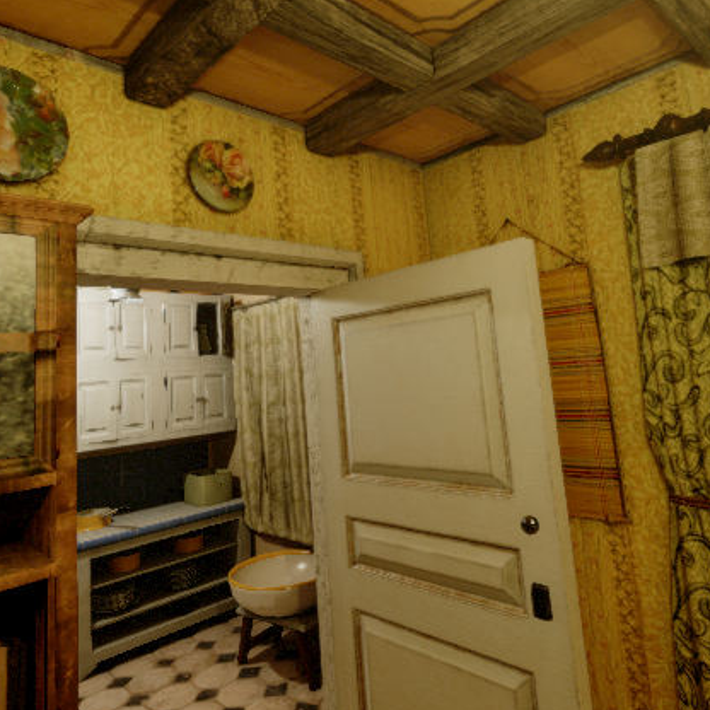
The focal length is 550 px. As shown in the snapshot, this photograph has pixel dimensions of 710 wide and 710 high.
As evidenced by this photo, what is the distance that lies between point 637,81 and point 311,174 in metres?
1.50

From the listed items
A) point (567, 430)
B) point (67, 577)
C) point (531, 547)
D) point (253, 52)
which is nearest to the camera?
point (67, 577)

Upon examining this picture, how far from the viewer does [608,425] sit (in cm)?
241

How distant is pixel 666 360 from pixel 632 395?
0.27 meters

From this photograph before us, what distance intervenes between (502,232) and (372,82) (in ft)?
3.40

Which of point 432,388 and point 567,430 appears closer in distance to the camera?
point 432,388

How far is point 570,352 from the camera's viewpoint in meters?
2.51

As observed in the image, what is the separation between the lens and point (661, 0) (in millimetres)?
1595

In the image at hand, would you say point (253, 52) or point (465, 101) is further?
point (465, 101)

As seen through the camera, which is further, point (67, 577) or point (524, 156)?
point (524, 156)

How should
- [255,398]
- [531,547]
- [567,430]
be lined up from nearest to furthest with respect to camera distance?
1. [531,547]
2. [567,430]
3. [255,398]

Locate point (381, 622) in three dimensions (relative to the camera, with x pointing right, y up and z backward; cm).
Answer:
(11, -105, -231)

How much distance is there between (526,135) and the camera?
8.38 feet

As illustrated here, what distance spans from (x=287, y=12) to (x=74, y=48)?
2.72 feet

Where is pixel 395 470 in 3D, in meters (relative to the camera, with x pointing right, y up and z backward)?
(0.16, -0.44, -2.21)

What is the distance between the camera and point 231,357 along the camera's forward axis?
4618 mm

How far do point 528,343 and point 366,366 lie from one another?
749 mm

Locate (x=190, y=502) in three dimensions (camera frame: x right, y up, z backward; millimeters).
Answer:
(-1299, -1140, -4500)

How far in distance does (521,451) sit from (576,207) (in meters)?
1.30

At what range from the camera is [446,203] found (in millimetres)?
3012

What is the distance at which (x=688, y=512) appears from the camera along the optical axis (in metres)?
2.14

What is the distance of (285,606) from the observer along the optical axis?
3312 millimetres

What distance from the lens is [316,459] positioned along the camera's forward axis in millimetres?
2604
